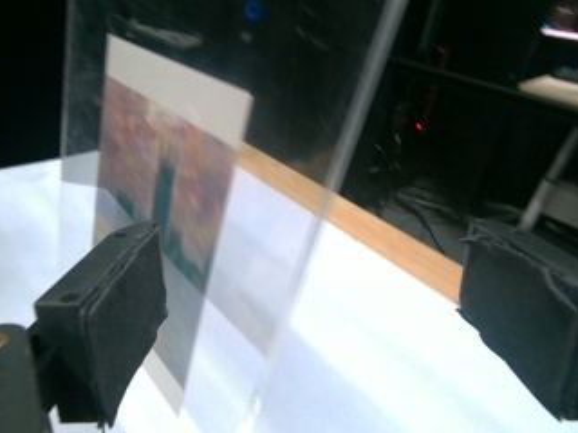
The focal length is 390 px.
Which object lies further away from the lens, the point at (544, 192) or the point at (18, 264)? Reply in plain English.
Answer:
Of the point at (544, 192) and the point at (18, 264), the one with the larger depth is the point at (544, 192).
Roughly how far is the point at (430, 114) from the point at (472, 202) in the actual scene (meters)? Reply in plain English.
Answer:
Measured in 3D, the distance from the point at (430, 114) to the point at (472, 202) is 0.50 metres.
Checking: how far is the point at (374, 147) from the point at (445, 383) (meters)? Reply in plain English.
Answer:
In the real scene, the point at (374, 147) and the point at (445, 383) are separated by 1.58 metres, point to point.
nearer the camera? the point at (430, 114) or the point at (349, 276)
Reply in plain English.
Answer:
For the point at (430, 114) versus the point at (349, 276), closer to the camera is the point at (349, 276).
